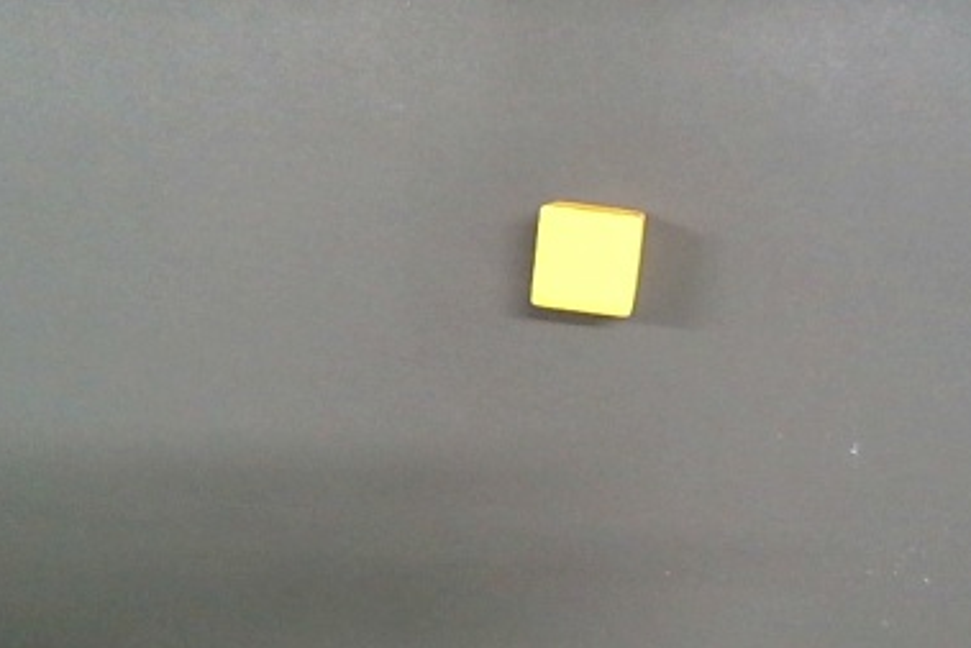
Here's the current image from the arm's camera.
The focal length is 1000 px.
How wide must the gripper open to fit around the block? Measure in cm. Answer in JSON.
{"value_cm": 5.1}
